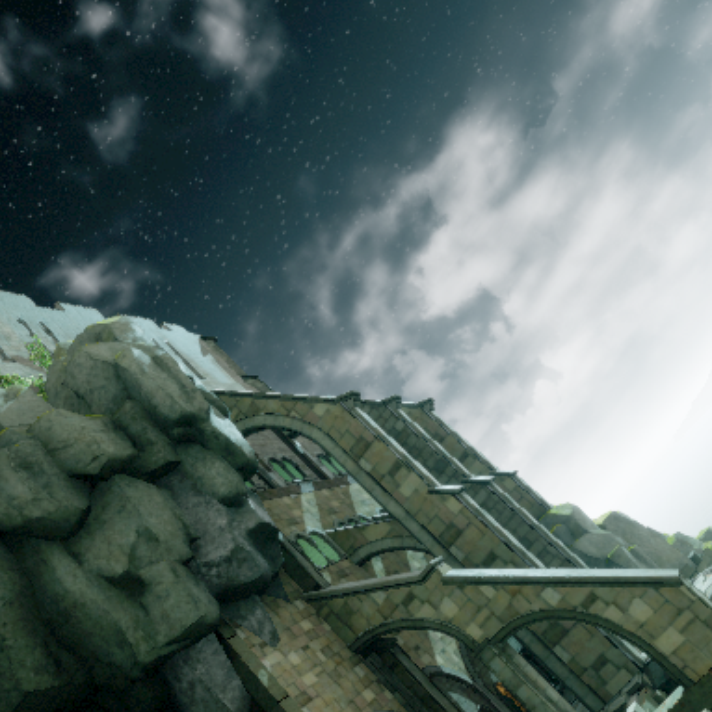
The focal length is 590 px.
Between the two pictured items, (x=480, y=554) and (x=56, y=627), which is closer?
(x=56, y=627)

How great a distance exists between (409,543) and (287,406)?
8336mm

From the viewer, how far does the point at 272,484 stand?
89.4 ft

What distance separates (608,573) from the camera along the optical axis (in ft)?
53.0

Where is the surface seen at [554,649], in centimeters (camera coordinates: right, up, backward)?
(744, -1105, -2030)

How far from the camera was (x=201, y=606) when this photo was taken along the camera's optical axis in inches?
674

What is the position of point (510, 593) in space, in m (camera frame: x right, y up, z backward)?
(4.84, -7.50, -17.34)

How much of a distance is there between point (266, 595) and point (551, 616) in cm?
956

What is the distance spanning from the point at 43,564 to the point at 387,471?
12.3 m

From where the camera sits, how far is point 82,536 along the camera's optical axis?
717 inches

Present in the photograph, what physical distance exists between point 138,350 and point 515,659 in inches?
649

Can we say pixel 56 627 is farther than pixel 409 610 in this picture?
No

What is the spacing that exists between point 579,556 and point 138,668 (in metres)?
19.1

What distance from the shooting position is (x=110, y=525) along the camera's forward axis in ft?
60.1

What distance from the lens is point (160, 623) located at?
16865mm

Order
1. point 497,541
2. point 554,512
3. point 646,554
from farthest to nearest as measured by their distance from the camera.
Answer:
point 554,512, point 646,554, point 497,541

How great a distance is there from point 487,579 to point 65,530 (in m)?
12.6

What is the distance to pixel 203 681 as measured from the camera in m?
16.7

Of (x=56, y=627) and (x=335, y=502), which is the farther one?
(x=335, y=502)

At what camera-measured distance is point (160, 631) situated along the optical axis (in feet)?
54.9

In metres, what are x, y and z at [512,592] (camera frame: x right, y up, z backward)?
(4.89, -7.44, -17.32)

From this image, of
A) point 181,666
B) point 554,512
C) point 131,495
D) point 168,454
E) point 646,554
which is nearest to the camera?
point 181,666

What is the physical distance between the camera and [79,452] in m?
18.8
